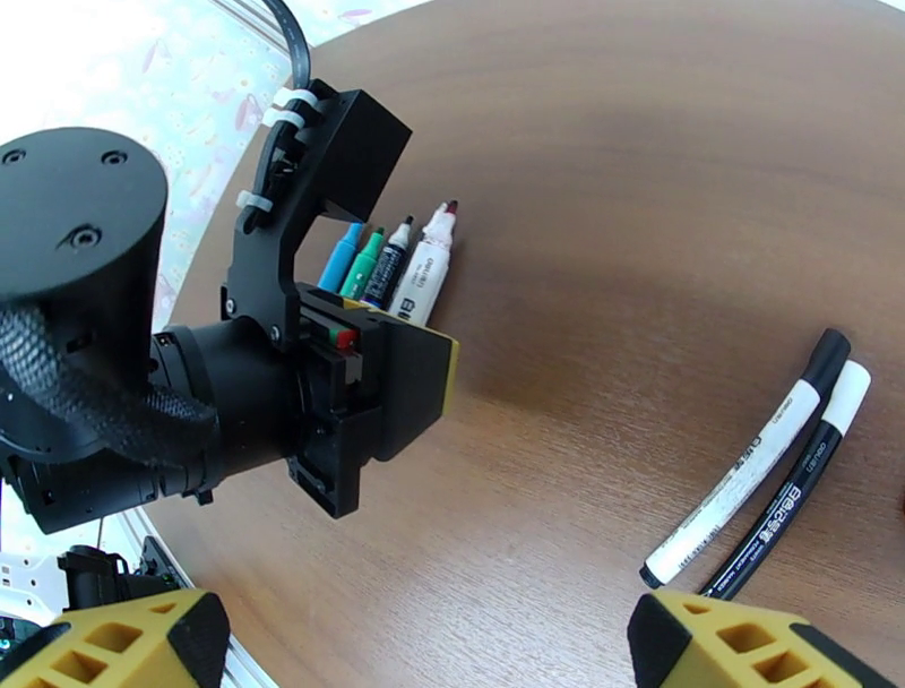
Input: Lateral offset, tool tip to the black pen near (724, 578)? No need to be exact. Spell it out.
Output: one hundred sixteen millimetres to the right
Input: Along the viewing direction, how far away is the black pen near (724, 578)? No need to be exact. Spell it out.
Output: one hundred fifty-eight millimetres
